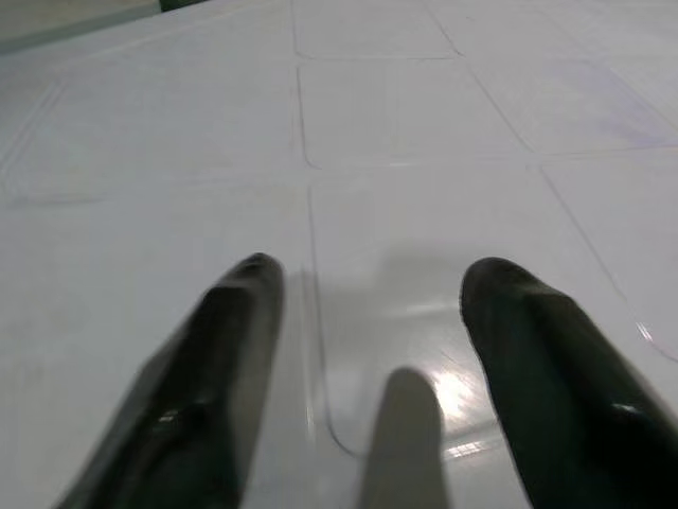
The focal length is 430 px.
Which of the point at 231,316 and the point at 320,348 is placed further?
the point at 320,348

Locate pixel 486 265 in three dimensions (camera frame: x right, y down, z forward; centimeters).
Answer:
(3.6, 0.4, 10.5)

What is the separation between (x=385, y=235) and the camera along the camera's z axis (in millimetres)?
152

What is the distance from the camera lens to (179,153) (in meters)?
0.175

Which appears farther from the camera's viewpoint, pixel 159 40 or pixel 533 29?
pixel 533 29

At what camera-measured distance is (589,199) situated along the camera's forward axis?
0.590 ft

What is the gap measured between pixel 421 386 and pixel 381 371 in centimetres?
1.1

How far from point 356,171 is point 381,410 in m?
0.100

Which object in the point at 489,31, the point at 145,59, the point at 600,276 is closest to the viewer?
the point at 600,276

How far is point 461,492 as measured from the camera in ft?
0.317

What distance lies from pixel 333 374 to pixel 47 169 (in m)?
0.134

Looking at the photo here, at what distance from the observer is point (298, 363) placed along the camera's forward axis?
0.377ft

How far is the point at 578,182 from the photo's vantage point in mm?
188

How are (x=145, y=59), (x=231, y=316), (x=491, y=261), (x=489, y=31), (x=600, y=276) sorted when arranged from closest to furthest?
(x=231, y=316) < (x=491, y=261) < (x=600, y=276) < (x=145, y=59) < (x=489, y=31)

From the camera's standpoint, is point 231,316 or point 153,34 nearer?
point 231,316

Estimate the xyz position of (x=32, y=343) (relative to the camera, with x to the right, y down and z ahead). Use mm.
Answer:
(-81, 25, 113)

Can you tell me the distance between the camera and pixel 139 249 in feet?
0.453

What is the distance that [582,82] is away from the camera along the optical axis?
262 mm

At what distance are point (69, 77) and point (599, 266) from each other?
246mm

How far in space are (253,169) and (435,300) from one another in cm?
8.9

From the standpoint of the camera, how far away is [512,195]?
0.176 meters

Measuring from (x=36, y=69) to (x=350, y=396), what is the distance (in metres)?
0.219

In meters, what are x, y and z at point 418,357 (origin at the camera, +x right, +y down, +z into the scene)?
(0.022, 0.030, 0.120)
